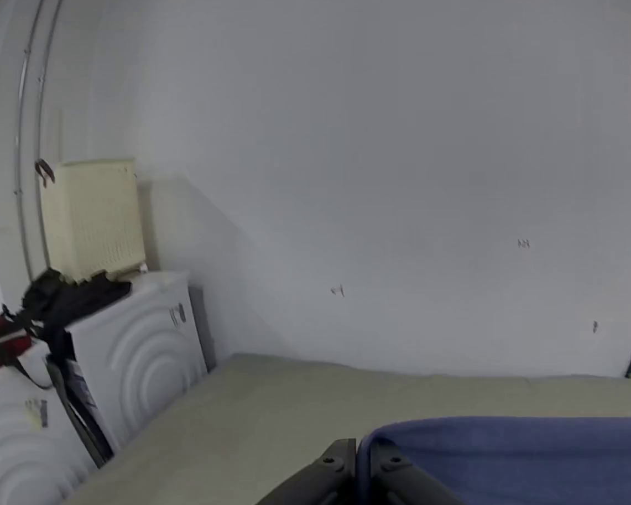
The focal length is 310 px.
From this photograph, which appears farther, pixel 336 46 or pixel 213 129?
pixel 213 129

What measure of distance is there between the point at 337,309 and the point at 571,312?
0.87 metres

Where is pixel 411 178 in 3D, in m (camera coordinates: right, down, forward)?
(0.307, -0.252, 0.993)

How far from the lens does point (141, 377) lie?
905 mm

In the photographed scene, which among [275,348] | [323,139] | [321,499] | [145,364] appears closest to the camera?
[321,499]

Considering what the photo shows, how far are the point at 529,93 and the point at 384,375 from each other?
1.13m

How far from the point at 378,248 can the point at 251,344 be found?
71.9 centimetres

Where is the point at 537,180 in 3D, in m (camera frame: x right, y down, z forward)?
(0.692, -0.262, 0.828)

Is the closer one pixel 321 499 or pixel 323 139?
pixel 321 499

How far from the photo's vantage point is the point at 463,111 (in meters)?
0.89

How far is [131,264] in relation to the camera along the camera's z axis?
3.847 feet

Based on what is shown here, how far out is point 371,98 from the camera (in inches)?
39.42

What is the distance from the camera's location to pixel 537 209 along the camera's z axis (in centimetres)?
83.8

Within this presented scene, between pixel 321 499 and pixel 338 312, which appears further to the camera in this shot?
pixel 338 312

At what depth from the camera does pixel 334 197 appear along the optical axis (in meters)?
1.10

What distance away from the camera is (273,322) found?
1287 mm

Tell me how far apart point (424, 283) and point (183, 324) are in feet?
2.95

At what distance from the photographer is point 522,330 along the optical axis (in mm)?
899

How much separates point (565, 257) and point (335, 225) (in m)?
0.81

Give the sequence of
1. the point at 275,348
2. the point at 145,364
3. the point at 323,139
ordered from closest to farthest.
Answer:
the point at 145,364 < the point at 323,139 < the point at 275,348

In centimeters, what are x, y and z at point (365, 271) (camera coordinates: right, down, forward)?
(17.7, 6.7, 109.9)

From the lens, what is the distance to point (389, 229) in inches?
41.12

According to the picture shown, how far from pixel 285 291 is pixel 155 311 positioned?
0.50m
